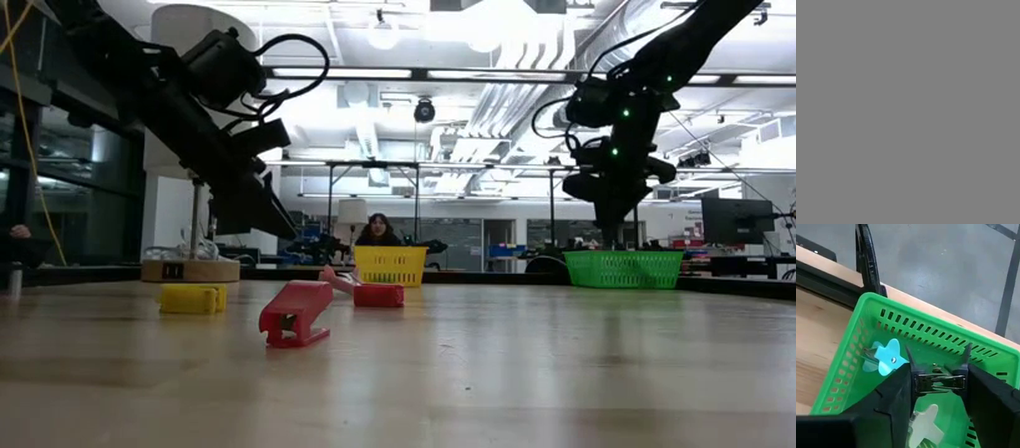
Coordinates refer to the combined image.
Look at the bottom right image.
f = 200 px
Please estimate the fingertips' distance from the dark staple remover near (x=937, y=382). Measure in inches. about 0.5 inches
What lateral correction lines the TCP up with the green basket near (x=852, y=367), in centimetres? left by 7.1 centimetres
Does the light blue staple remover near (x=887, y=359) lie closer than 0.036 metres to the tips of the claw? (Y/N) N
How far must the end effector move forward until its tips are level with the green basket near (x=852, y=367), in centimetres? about 5.9 centimetres
